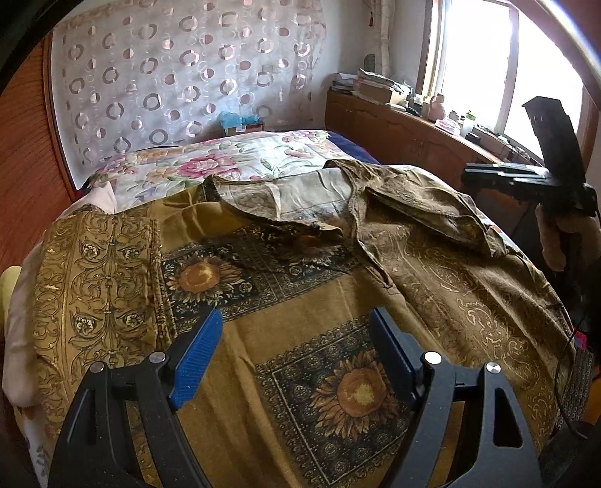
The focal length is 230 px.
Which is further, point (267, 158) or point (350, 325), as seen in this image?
point (267, 158)

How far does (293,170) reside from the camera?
934 millimetres

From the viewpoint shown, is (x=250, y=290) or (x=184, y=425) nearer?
(x=184, y=425)

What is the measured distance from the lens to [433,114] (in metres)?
1.26

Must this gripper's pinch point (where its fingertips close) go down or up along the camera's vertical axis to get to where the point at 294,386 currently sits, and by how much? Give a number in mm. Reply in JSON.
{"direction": "down", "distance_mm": 49}

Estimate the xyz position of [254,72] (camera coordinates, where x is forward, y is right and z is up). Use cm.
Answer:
(147.5, -32.8, 149.9)

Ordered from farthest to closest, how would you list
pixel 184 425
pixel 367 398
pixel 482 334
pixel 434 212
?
pixel 434 212
pixel 482 334
pixel 367 398
pixel 184 425

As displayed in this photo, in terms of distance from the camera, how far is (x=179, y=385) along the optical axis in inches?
2.44

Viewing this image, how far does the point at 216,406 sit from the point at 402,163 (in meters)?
1.73

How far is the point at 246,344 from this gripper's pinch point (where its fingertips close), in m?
0.05

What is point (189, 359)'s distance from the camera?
7.4 cm

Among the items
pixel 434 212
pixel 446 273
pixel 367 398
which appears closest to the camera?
pixel 367 398

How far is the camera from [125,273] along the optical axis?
0.559 ft

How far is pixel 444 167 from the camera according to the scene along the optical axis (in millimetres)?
1161

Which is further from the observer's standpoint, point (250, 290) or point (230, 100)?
point (230, 100)

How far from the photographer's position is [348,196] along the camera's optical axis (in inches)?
11.67

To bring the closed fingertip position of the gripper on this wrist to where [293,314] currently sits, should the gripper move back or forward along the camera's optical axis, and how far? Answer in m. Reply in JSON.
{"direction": "forward", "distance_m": 0.038}

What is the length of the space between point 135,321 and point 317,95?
2312 millimetres

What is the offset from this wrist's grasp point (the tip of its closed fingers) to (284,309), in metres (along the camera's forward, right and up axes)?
(0.040, -0.008, -0.007)

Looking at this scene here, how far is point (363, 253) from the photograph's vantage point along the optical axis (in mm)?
211

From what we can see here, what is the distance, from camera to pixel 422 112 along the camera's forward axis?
137.7 cm

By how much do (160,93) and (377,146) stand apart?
176.3 centimetres

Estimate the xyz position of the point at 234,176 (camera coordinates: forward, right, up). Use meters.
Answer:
(0.872, -0.241, 0.309)

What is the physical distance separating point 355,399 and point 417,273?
138 mm

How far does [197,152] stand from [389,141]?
1.32 meters

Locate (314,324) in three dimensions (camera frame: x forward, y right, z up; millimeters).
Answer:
(163, 15, -51)

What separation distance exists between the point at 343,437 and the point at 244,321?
0.347 ft
